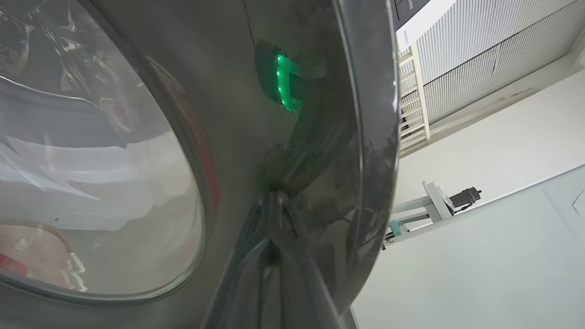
What is the distance between point x=420, y=297 and point x=544, y=187, measured point to point? Answer in mm. Leave out the unit.

702

Identify the one closer to the camera: point x=420, y=297 or point x=405, y=18.

point x=405, y=18

please estimate depth for point x=544, y=187
Answer in mm. Leave out the unit.

1082

More than 3000mm between the camera and point x=428, y=234?

No

Please estimate how far point x=428, y=234 lies from point x=478, y=229. Answer in mm. Leave out the unit.

199

